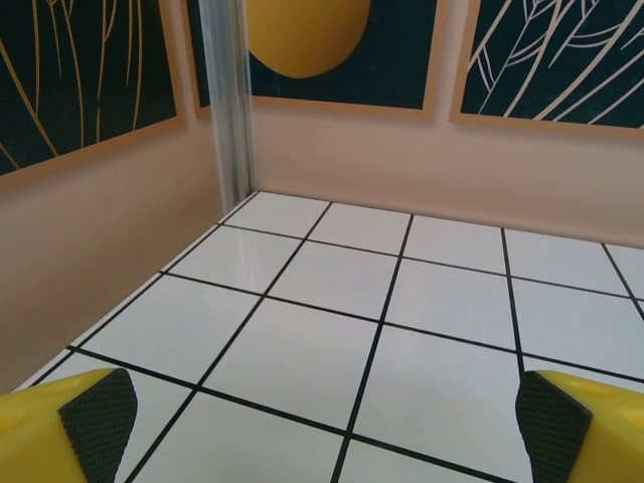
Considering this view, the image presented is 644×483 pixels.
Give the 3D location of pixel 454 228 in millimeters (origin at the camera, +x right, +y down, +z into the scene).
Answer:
(150, -17, 444)

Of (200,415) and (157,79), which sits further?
(157,79)

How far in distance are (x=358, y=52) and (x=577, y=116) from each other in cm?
23.9

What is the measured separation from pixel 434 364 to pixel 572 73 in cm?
32.5

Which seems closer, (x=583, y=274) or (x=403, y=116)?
(x=583, y=274)

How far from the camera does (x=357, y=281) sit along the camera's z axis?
35.8 cm

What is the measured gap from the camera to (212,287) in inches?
13.65

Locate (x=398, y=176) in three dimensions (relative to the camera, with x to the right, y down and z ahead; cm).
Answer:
(9.8, -8.3, 49.3)

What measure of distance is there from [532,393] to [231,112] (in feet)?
1.58

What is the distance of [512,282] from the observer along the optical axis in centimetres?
35.8

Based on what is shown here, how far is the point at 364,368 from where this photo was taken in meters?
0.27

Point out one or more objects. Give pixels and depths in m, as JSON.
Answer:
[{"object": "metal corner post", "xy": [229, 101], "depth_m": 0.490}]

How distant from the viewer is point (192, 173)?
46.7cm

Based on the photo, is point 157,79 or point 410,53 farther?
point 410,53

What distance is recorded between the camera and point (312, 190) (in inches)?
21.23

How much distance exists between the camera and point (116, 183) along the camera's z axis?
36.1 centimetres

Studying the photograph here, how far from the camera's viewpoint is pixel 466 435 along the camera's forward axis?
0.23m

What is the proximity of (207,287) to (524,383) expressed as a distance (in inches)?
11.57
